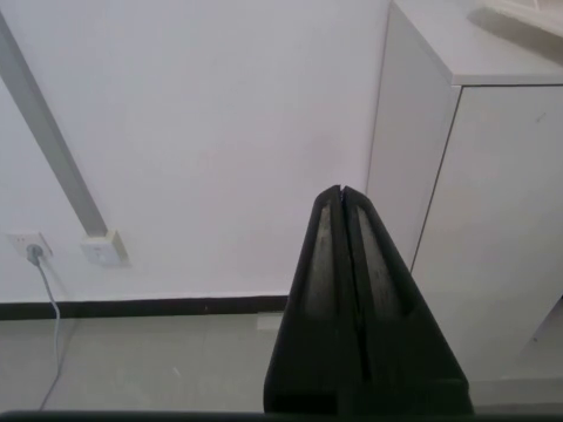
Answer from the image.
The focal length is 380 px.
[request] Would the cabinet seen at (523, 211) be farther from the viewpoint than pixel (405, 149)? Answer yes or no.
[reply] no
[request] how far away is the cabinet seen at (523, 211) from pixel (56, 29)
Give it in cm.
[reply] about 66.2 centimeters
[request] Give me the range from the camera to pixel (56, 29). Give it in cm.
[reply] about 57.4 centimeters
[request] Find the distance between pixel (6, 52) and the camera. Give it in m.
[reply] about 0.588 meters
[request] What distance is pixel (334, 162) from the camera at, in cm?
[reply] about 71.6 centimeters
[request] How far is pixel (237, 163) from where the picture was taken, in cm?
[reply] about 72.3 centimeters
